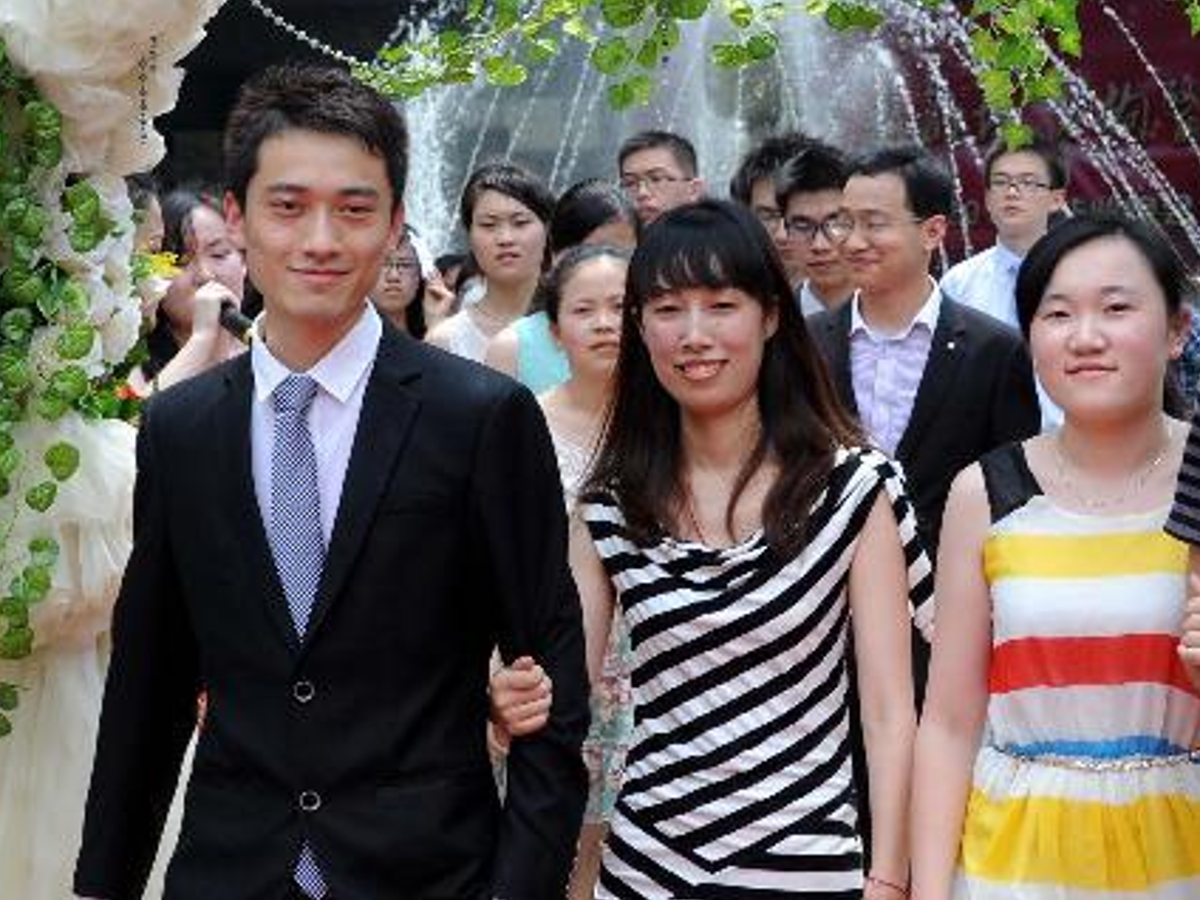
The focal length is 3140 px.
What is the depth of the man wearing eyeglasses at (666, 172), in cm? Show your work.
Opposite edges: (641, 131), (674, 207)
Physical size ~ 22.2 cm
Apparent size = sqrt((674 - 641)**2 + (207 - 131)**2) = 83 px
Distance from the camera = focal length * physical size / apparent size = 3140 * 22.2 / 83 = 839.9 cm
